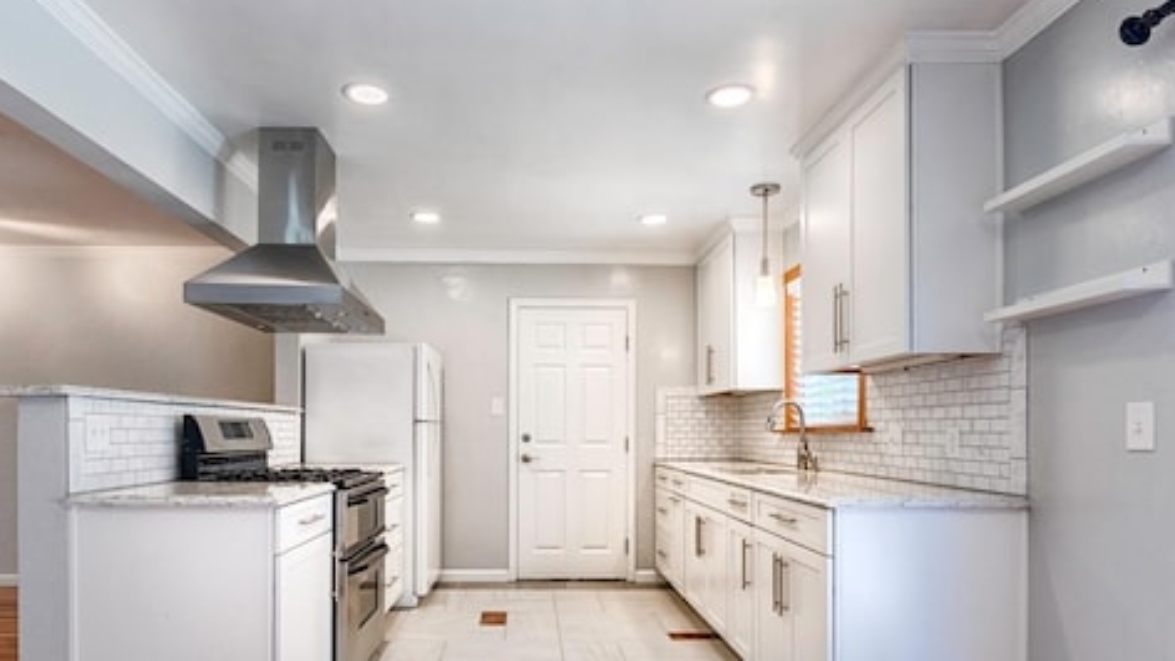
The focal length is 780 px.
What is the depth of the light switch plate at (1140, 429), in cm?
195.5
